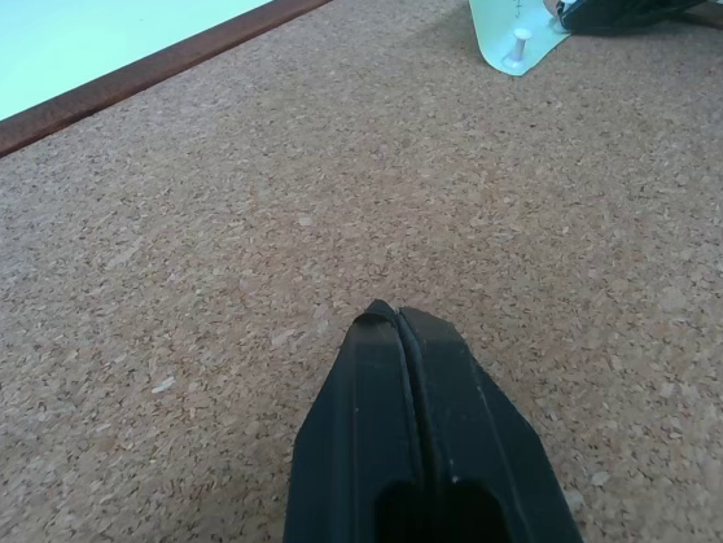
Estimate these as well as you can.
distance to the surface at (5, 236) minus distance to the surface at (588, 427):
4 cm.
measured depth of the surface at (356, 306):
11 cm.
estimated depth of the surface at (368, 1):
23 cm.
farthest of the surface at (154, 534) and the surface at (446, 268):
The surface at (446, 268).
